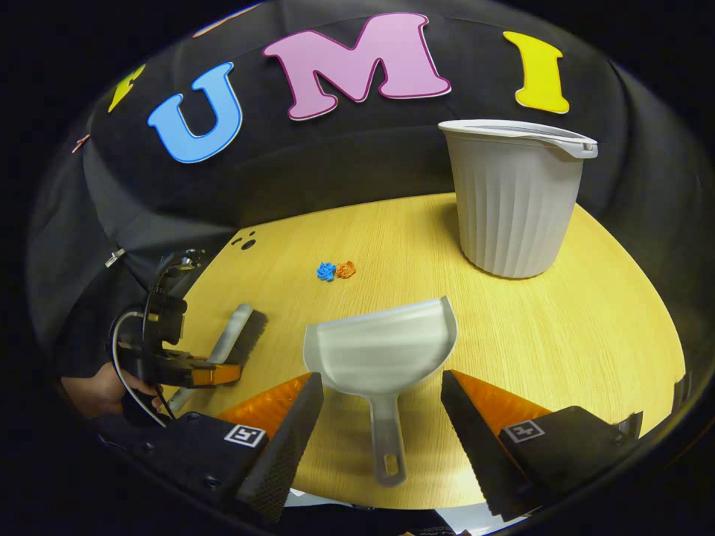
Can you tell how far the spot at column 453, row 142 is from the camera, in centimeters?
In camera coordinates, the spot at column 453, row 142 has a depth of 25.3 cm.
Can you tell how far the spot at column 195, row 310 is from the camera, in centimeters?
In camera coordinates, the spot at column 195, row 310 has a depth of 48.2 cm.
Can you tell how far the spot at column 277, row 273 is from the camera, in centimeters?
In camera coordinates, the spot at column 277, row 273 has a depth of 49.5 cm.
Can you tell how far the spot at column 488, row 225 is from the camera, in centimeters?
In camera coordinates, the spot at column 488, row 225 has a depth of 28.4 cm.
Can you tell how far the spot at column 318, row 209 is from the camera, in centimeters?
In camera coordinates, the spot at column 318, row 209 has a depth of 65.1 cm.
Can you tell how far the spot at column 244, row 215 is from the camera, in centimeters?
In camera coordinates, the spot at column 244, row 215 has a depth of 66.9 cm.
